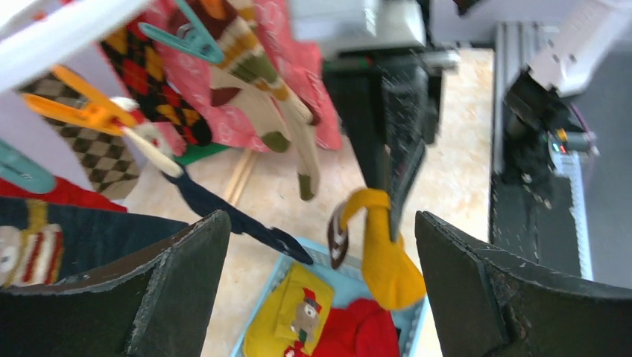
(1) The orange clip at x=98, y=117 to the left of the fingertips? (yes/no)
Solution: Yes.
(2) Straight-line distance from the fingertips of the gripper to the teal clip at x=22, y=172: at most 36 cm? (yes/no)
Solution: Yes.
